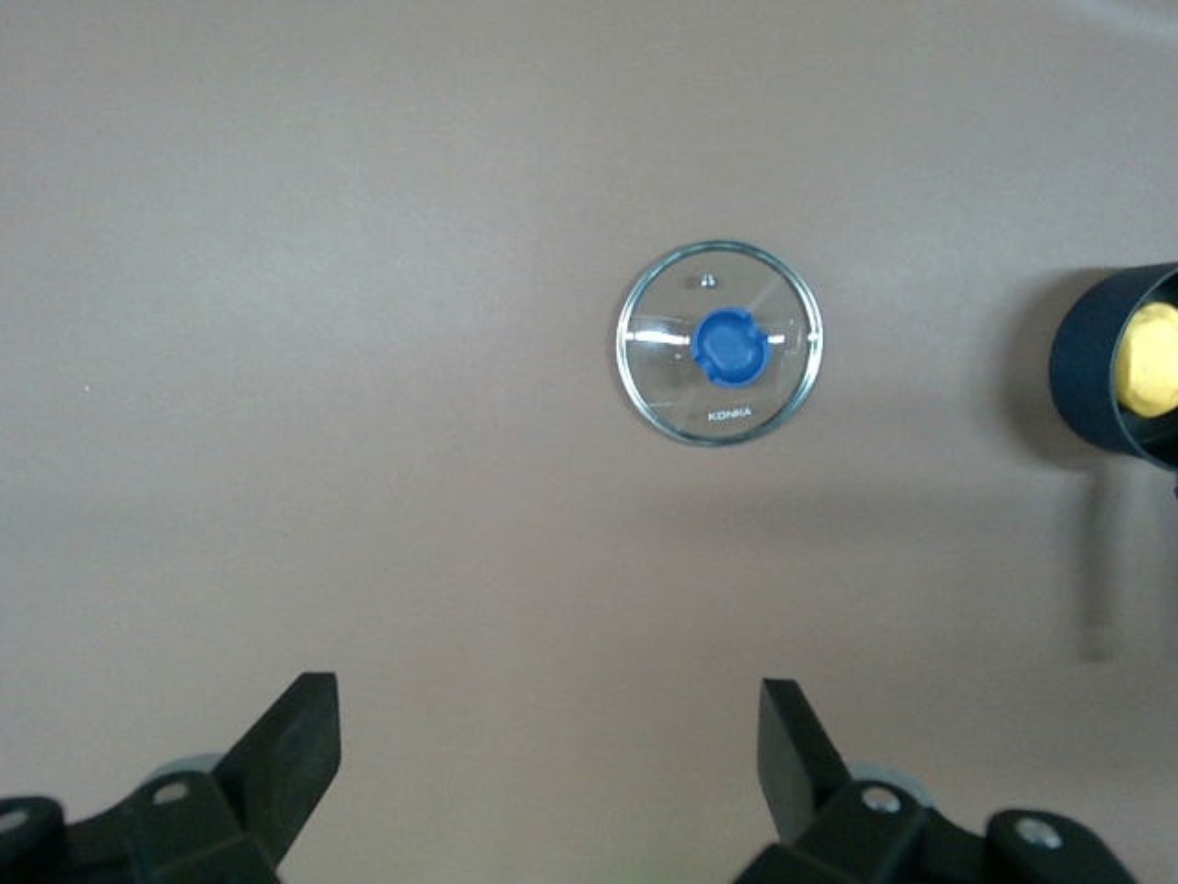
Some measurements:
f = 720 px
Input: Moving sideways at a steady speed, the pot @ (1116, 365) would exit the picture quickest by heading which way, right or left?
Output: Right.
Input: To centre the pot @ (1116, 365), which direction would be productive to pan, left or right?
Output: Right.
